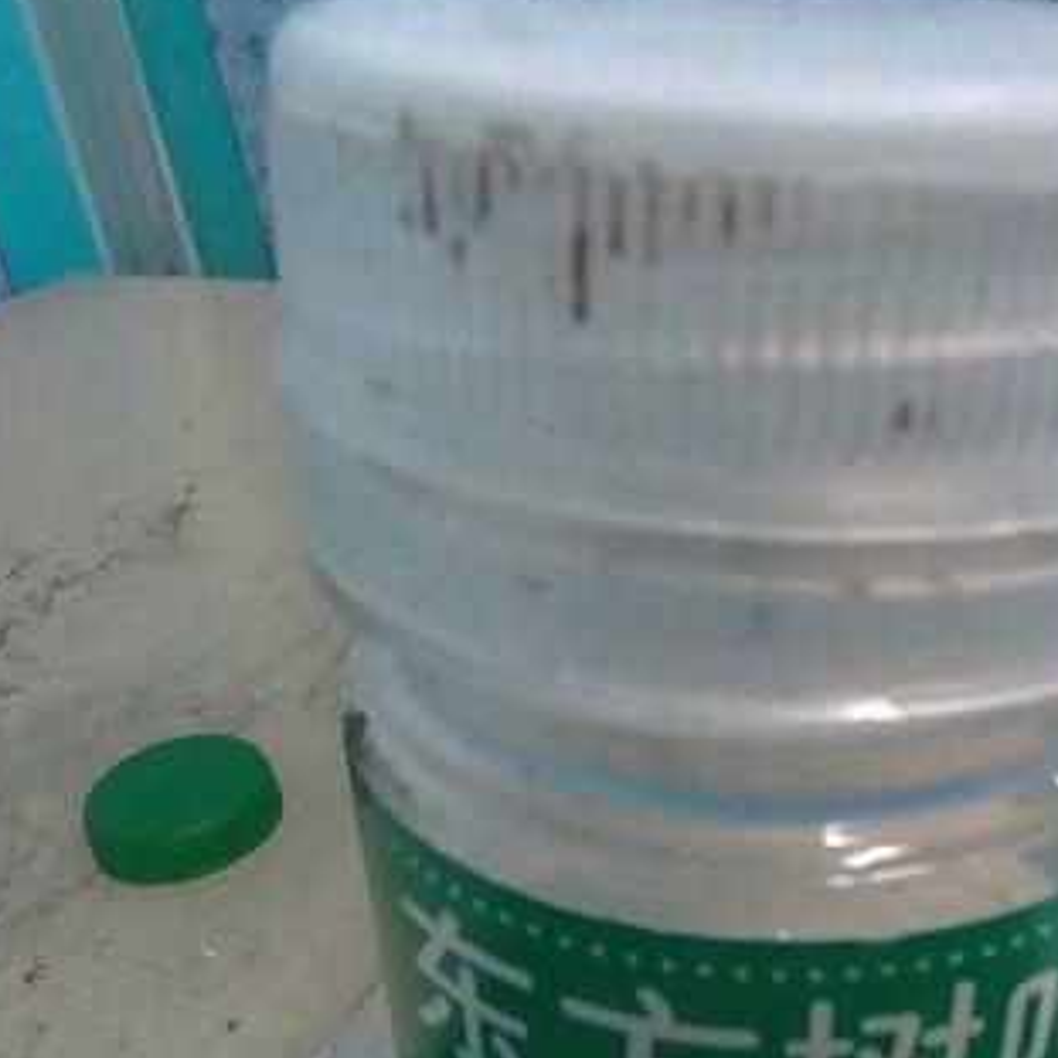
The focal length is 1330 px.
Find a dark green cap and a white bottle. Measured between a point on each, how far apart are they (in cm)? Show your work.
Dark green cap: pixel (178, 811), depth ≈ 27.9 cm
White bottle: pixel (790, 362), depth ≈ 3.7 cm
Gap across the image ≈ 12.2 cm
Depth gap = 27.9 - 3.7 = 24.2 cm
Distance = √(gap across the image² + depth gap²) = √(12.2² + 24.2²) = 27.1 cm
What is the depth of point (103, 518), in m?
0.436
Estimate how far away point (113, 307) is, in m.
0.652
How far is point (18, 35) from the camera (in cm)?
67.9
